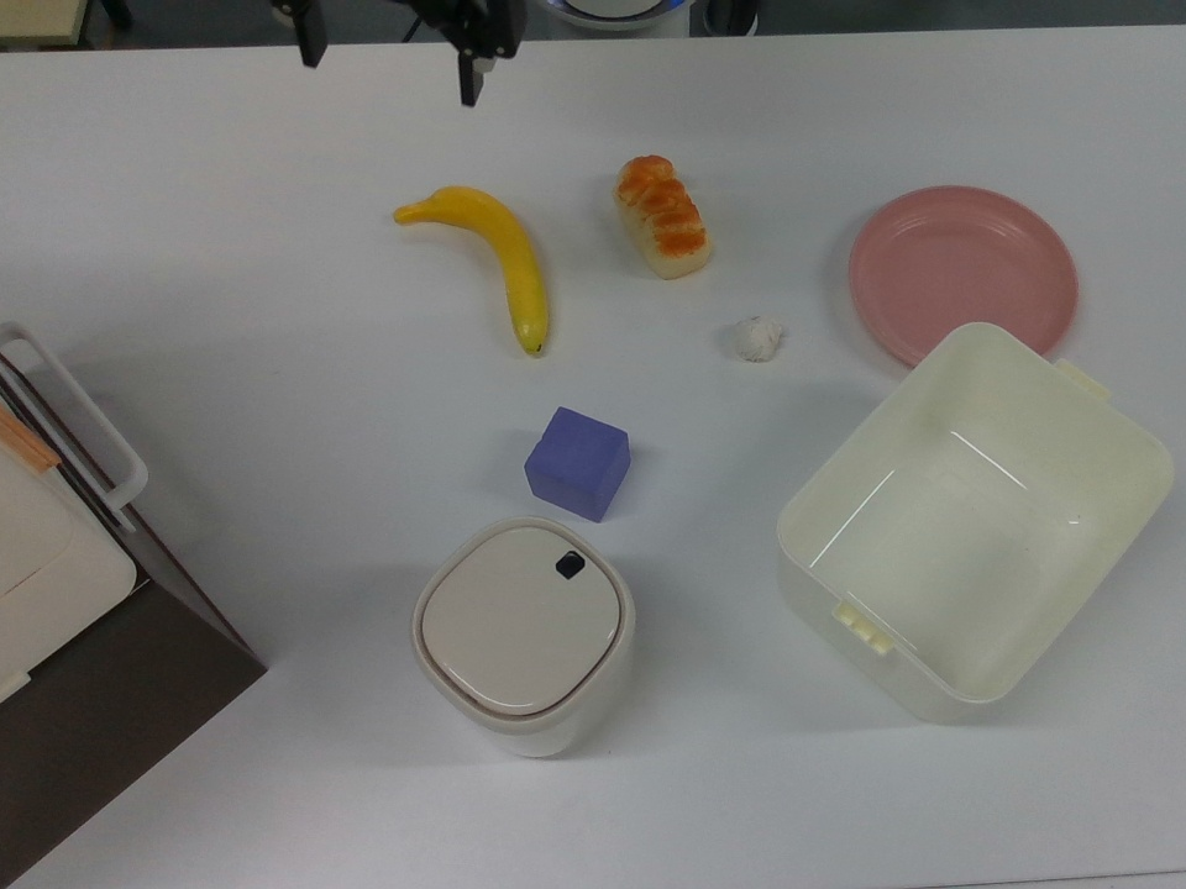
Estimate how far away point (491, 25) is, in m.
0.578
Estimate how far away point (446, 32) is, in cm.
58.8
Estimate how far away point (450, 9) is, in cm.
57.9
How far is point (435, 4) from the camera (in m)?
0.570
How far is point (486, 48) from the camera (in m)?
0.600
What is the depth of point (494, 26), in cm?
57.8
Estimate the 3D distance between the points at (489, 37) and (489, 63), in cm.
2.9
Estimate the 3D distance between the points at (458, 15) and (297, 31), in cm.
10.4
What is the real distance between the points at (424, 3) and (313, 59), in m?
0.100
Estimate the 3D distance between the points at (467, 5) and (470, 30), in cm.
1.3
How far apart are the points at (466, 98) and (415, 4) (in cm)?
6.9
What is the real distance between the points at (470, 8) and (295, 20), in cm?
9.8
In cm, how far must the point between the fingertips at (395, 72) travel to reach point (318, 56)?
4.4
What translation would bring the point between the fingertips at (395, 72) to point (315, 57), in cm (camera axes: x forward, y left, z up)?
-1.1, 4.3, 0.5
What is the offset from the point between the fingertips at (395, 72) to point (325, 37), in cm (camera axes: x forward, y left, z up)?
-0.3, 4.0, 1.9
